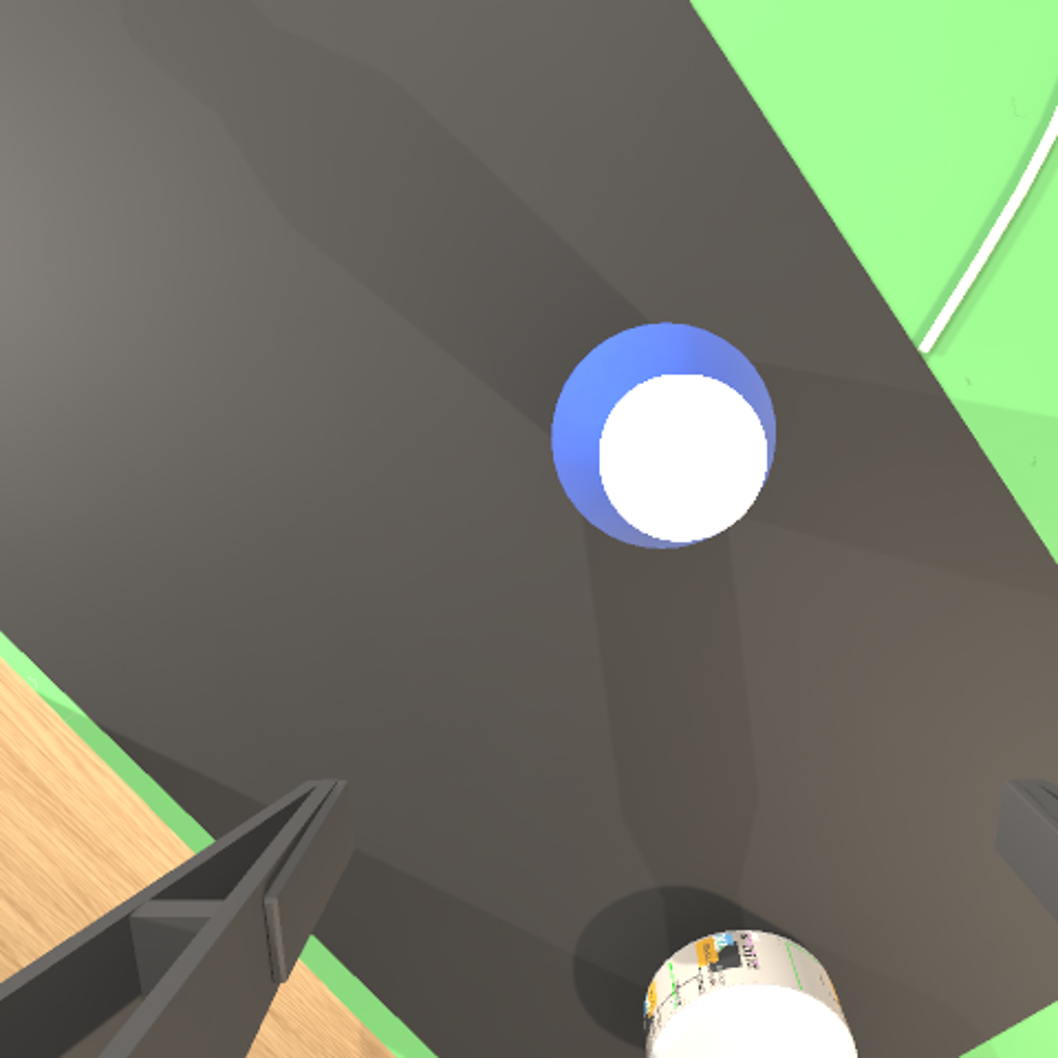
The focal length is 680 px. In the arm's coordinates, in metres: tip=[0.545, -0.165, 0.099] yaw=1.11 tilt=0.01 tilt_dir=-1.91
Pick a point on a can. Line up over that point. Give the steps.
Can: at (743, 1001)
Where the gripper would land: (626, 518)
Offset right in the picture ~ 0.047 m
Offset up in the picture ~ -0.184 m
Picture right, in the arm's axes = (cos(yaw), sin(yaw)) = (cos(1.11), sin(1.11)) = (0.445, 0.896)
Picture up, in the arm's axes = (-sin(yaw), cos(yaw)) = (-0.896, 0.445)
Move = offset right * picture right + offset up * picture up = 0.047 * (0.445, 0.896) + (-0.184) * (-0.896, 0.445) = (0.186, -0.040) m
New position = tip + move = (0.545, -0.165) + (0.186, -0.040) = (0.731, -0.205) m
Length of the move = sqrt(0.186**2 + (-0.040)**2) = 0.190 m
Lined up already (within 0.02 m)? 0.190 >= 0.02, so no
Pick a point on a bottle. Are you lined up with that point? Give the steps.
Bottle: at (664, 435)
Where the gripper would land: (626, 518)
Offset right in the picture ~ 0.002 m
Offset up in the picture ~ 0.042 m
Picture right, in the arm's axes = (cos(yaw), sin(yaw)) = (cos(1.11), sin(1.11)) = (0.445, 0.896)
Picture up, in the arm's axes = (-sin(yaw), cos(yaw)) = (-0.896, 0.445)
Move = offset right * picture right + offset up * picture up = 0.002 * (0.445, 0.896) + 0.042 * (-0.896, 0.445) = (-0.037, 0.020) m
New position = tip + move = (0.545, -0.165) + (-0.037, 0.020) = (0.508, -0.145) m
Length of the move = sqrt((-0.037)**2 + 0.020**2) = 0.042 m
Lined up (within 0.02 m)? 0.042 >= 0.02, so no
